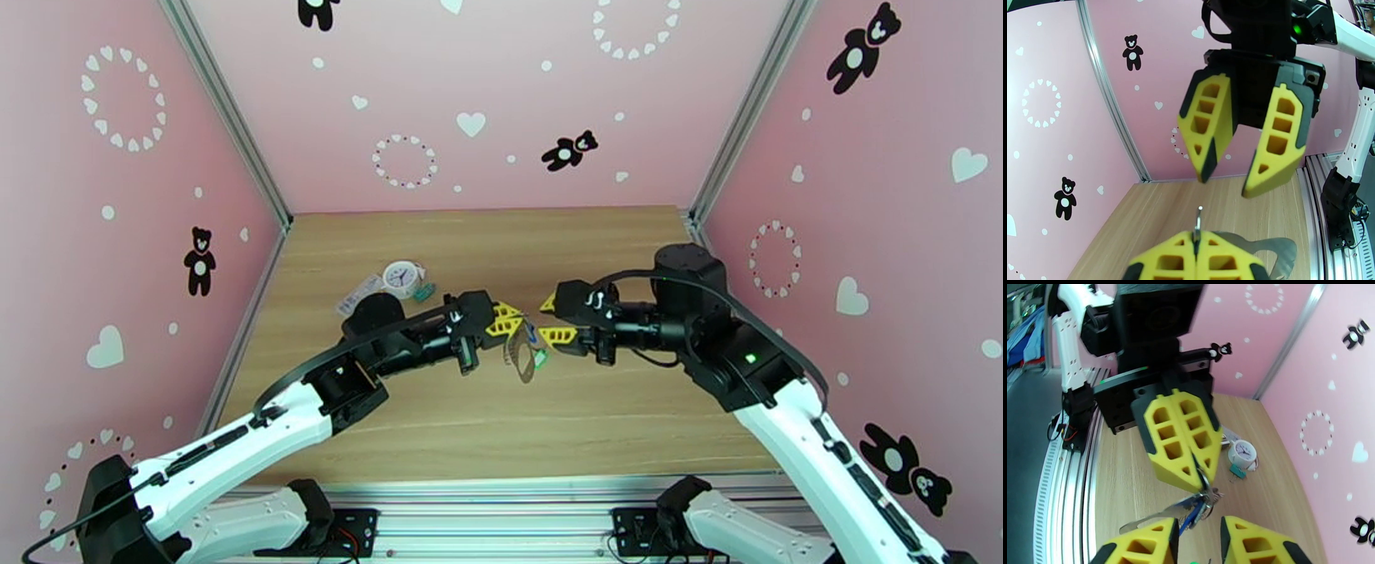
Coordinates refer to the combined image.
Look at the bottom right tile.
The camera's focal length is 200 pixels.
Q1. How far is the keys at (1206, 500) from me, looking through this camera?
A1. Around 0.116 meters.

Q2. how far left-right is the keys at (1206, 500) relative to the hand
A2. I'd say 0.003 meters right.

